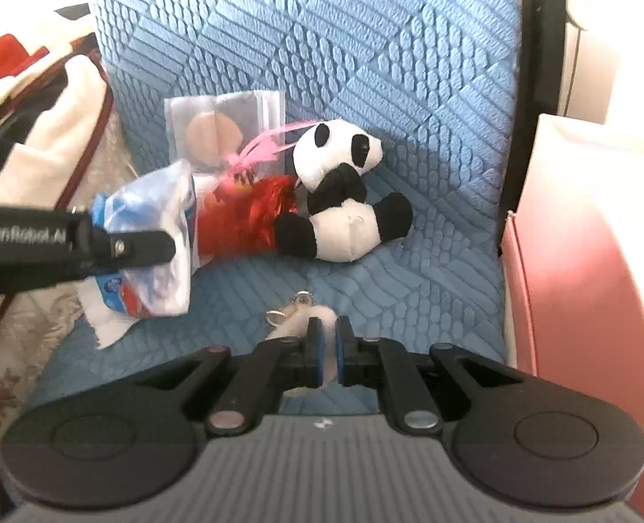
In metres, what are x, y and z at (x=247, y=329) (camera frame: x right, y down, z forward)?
(-0.053, 0.049, 0.228)

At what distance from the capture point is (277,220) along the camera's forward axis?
23.6cm

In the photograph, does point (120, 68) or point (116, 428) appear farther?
point (120, 68)

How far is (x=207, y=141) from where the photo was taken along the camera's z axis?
0.266m

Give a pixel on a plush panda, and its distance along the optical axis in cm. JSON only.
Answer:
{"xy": [342, 229], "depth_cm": 22.9}

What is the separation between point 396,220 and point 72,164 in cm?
28.9

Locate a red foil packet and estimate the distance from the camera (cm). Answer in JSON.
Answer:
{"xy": [244, 224], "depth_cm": 23.7}

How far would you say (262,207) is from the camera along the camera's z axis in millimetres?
240

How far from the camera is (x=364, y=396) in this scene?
0.185 meters

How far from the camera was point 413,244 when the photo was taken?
251mm

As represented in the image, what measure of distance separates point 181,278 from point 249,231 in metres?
0.089

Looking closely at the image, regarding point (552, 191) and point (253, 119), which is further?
point (253, 119)

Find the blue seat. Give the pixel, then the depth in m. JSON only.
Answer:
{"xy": [409, 304], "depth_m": 0.222}

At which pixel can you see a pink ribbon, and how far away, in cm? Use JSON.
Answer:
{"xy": [258, 148], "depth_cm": 26.6}

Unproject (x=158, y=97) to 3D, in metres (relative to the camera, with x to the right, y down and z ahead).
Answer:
(-0.150, -0.147, 0.246)

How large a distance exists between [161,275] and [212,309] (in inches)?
3.90

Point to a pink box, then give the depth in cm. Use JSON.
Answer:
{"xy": [565, 260], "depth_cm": 13.3}

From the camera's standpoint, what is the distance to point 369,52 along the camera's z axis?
188 mm

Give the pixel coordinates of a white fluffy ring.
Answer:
(291, 328)

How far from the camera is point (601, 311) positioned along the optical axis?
9.5 centimetres

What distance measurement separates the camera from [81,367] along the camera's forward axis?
0.216 metres

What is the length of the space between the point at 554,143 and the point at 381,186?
140mm

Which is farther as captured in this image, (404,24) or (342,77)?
(342,77)
